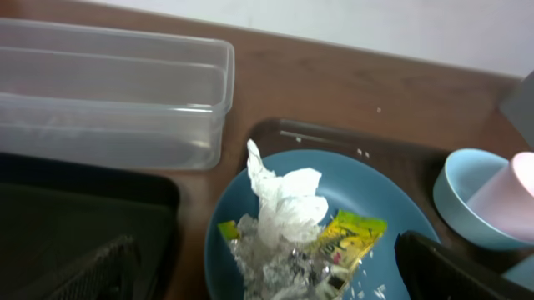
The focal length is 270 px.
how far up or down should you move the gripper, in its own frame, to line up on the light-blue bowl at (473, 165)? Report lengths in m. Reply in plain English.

In the gripper's own frame, the vertical correction needed to align with the light-blue bowl at (473, 165) is 0.089 m down.

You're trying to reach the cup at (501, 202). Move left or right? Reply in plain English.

To line up with the cup at (501, 202), the gripper must shift right.

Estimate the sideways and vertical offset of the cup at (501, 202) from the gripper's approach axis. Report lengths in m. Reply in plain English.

To line the gripper up with the cup at (501, 202) in its own frame, it should move 0.226 m to the right and 0.087 m down.

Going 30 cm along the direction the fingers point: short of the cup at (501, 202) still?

no

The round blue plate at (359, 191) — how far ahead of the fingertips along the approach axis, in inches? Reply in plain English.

The fingertips would come level with the round blue plate at (359, 191) after a forward move of 6.6 in.

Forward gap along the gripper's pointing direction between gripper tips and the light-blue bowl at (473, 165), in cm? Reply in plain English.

Along the tool axis, the light-blue bowl at (473, 165) sits beyond the tool tip by 21.8 cm.

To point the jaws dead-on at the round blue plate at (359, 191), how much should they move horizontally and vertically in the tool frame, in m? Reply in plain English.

To line the gripper up with the round blue plate at (359, 191) in its own frame, it should move 0.096 m to the right and 0.092 m down.

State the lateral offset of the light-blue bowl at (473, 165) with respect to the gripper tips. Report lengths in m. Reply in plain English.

The left/right gap between the gripper fingers and the light-blue bowl at (473, 165) measures 0.252 m to the right.

